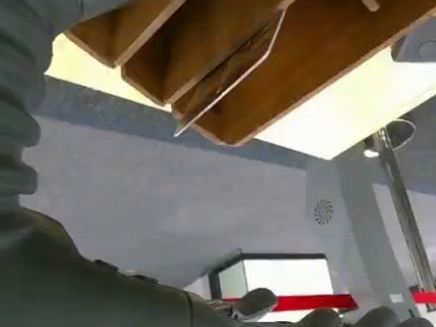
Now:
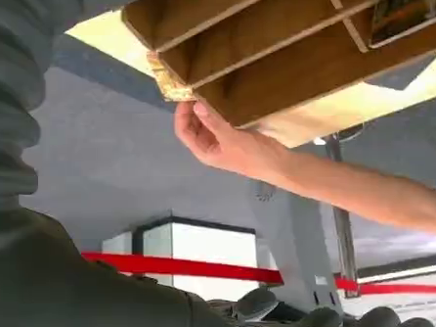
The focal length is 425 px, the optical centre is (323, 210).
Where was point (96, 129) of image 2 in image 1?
[156, 182]
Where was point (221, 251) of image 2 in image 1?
[295, 280]
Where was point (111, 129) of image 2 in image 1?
[170, 179]
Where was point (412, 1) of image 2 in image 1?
out of view
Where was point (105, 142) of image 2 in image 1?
[167, 192]
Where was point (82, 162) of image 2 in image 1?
[150, 215]
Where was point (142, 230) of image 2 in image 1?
[217, 272]
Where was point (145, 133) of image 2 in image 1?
[201, 177]
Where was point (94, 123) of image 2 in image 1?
[153, 176]
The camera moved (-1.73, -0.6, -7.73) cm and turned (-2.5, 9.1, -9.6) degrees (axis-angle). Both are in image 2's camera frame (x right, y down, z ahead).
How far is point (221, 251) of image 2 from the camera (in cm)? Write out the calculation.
Same point in image 1: (295, 280)
Lens distortion: small
With the camera's turn undone = (295, 280) rotated by (2.5, -9.1, 9.6) degrees = (217, 251)
Disparity in x = 217 - 221 = -4 px, too small to triangulate
Depth ~ 385.5 cm
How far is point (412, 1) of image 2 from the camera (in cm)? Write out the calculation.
Same point in image 1: out of view, so can't triangulate
Depth ~ 17.9 cm
